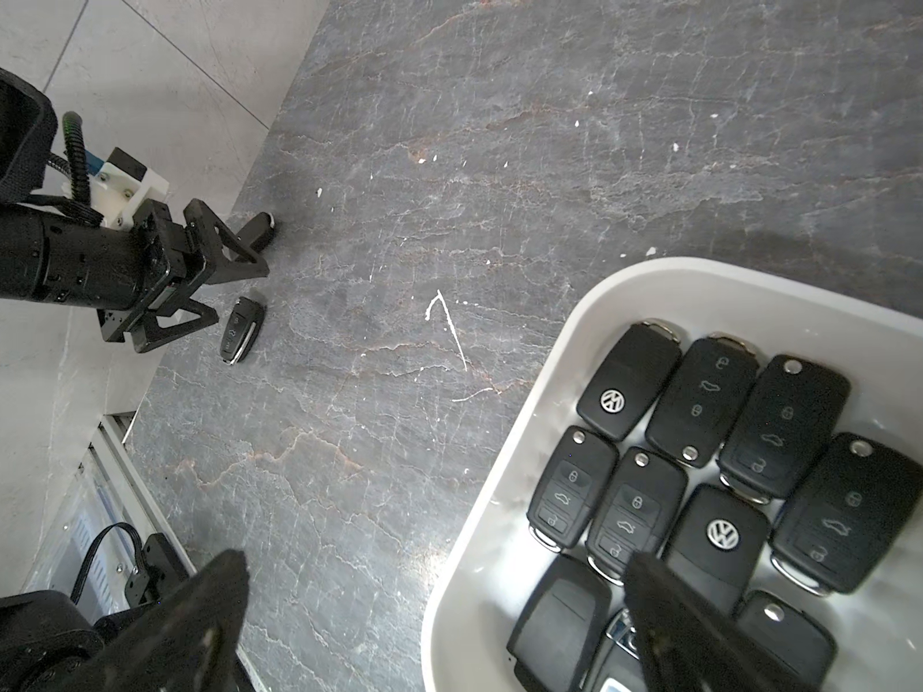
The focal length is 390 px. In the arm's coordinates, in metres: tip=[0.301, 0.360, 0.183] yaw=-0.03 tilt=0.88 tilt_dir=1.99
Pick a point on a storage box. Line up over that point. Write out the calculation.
Storage box: at (687, 287)
Spot straight below the gripper: (563, 517)
Offset right in the picture ≈ 0.075 m
Offset up in the picture ≈ 0.104 m
Picture right, in the arm's axes = (cos(yaw), sin(yaw)) = (cos(-0.03), sin(-0.03)) = (1.000, -0.030)
Picture up, in the arm's axes = (-sin(yaw), cos(yaw)) = (0.030, 1.000)
Move = offset right · picture right + offset up · picture up = 0.075 · (1.000, -0.030) + 0.104 · (0.030, 1.000) = (0.078, 0.102) m
Target = tip + move = (0.301, 0.360) + (0.078, 0.102) = (0.379, 0.462) m
Distance to move = √(0.078² + 0.102²) = 0.128 m
Already lined up (within 0.02 m)? 0.128 ≥ 0.02, so no
